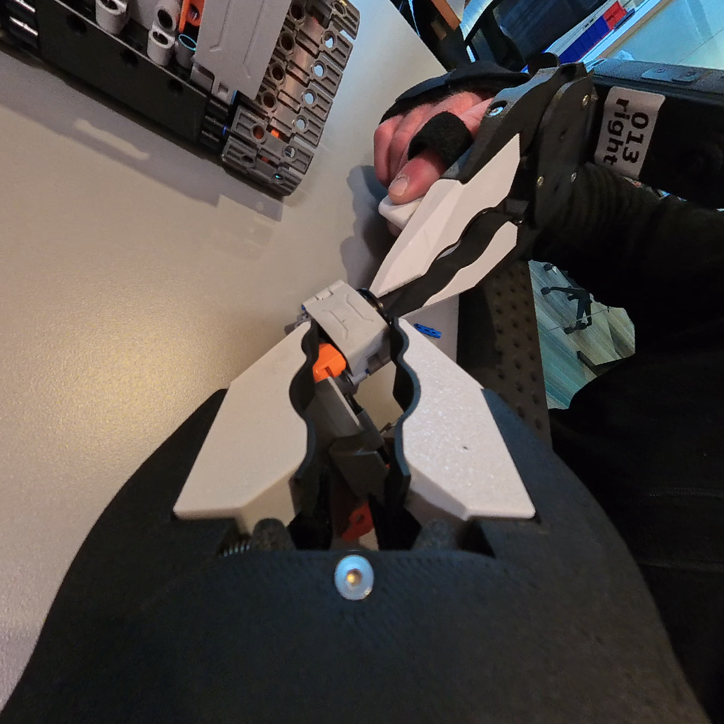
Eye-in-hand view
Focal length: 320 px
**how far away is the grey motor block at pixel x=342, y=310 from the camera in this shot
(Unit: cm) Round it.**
Approx. 15 cm.

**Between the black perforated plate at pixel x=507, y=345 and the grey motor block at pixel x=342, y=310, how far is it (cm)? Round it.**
Approx. 18 cm.

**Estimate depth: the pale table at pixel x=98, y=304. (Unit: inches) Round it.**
Approx. 5 in.

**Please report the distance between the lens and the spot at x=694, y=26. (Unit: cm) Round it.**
Approx. 251 cm.

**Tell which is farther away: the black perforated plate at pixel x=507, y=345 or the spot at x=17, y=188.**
The black perforated plate at pixel x=507, y=345.

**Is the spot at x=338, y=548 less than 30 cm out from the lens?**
Yes.

